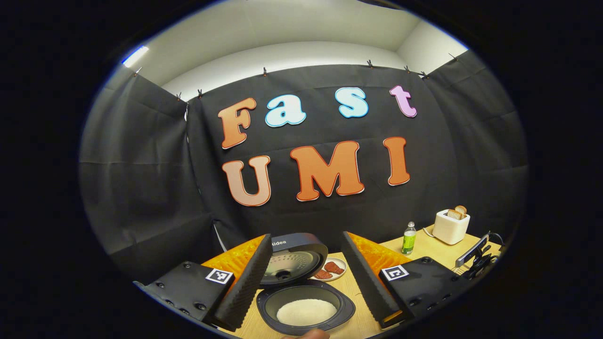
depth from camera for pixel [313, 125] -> Roughly 30.7 in from the viewpoint.
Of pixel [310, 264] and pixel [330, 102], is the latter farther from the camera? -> Yes.
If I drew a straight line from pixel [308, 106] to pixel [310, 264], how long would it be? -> Looks like 32.7 in.
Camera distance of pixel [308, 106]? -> It's about 30.8 in away.
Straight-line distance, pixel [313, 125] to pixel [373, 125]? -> I'd say 13.2 in.
